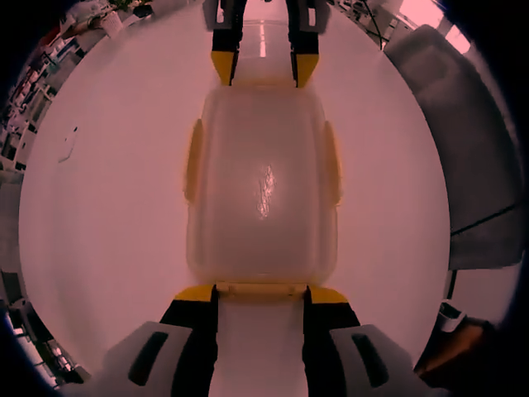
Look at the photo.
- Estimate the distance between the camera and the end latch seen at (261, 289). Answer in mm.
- about 104 millimeters
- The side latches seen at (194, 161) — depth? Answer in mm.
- about 134 millimeters
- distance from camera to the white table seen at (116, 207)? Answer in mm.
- about 128 millimeters
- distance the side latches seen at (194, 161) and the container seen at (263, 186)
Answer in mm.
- about 61 millimeters
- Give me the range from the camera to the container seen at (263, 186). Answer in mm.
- about 130 millimeters
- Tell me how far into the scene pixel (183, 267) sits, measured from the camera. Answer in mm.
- about 122 millimeters
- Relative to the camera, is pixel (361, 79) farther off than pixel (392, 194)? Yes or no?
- yes
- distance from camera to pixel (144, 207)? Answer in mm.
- about 129 millimeters
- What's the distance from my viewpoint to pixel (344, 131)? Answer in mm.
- about 144 millimeters
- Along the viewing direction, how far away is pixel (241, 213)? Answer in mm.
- about 126 millimeters
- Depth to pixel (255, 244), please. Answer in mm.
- about 122 millimeters
